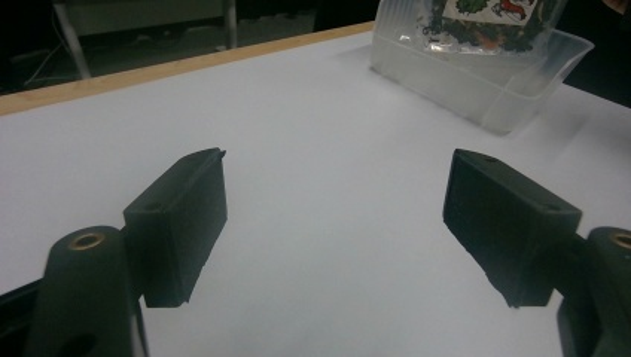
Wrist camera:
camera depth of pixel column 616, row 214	299 mm
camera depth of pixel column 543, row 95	353 mm
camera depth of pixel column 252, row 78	405 mm
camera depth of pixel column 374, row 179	292 mm
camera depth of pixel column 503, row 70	426 mm
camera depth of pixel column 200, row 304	189 mm
